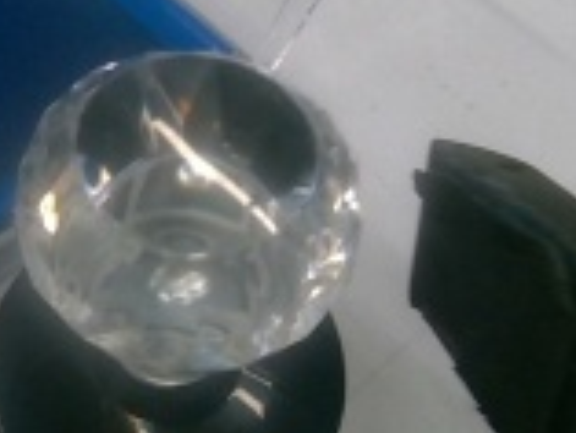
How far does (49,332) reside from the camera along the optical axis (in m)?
0.111

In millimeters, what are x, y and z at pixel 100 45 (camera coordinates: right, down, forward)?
(-37, -34, 153)

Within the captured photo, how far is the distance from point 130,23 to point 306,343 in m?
0.077

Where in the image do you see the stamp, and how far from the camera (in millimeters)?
(185,288), 74 millimeters

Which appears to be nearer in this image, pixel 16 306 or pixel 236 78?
pixel 236 78

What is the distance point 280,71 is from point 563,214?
0.102 meters

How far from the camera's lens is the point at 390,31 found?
0.192 m

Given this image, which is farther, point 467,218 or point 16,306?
point 16,306

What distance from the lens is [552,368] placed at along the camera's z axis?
81 millimetres

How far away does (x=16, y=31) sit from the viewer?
0.151 metres

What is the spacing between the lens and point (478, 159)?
0.099m

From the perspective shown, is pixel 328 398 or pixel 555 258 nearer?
pixel 555 258

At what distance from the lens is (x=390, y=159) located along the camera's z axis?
17.2 cm

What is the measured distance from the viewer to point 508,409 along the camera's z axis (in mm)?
89

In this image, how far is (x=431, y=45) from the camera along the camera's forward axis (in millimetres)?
192

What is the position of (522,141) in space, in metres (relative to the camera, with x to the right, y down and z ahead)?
(0.049, -0.016, 0.182)

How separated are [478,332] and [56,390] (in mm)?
55
